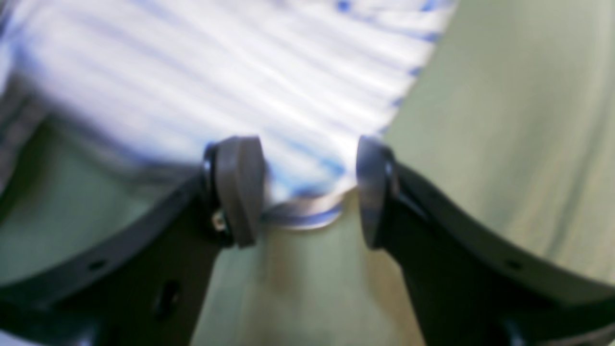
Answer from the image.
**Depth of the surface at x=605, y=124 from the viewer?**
~15.0 cm

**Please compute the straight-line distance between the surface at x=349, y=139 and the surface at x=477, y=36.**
~9.2 cm

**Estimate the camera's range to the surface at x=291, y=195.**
~13.8 cm

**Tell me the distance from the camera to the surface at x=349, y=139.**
~14.1 cm

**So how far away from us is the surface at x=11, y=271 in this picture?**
~13.8 cm

